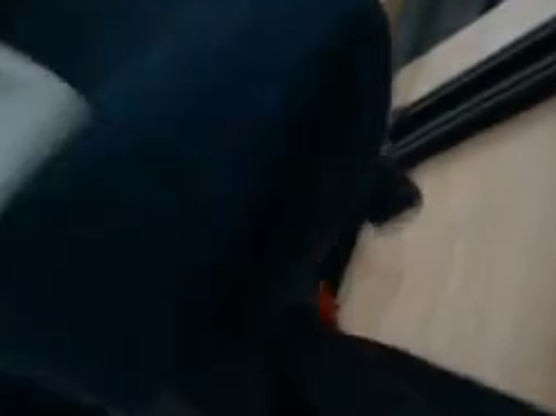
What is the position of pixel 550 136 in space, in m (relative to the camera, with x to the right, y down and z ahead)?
(0.200, -0.053, 0.557)

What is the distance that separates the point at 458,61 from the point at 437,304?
0.948ft

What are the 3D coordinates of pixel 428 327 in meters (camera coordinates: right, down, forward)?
(0.108, 0.087, 0.541)

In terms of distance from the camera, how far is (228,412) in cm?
6.9

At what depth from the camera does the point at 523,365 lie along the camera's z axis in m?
0.45

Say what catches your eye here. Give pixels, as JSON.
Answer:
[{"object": "cloth", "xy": [167, 223]}]

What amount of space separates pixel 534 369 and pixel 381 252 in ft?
0.79

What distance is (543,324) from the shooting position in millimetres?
450

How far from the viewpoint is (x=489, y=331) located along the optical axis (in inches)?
19.14

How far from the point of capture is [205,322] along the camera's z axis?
0.393 ft

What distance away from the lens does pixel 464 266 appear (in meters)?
0.55

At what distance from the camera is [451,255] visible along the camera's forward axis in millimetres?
572

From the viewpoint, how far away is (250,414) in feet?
0.23
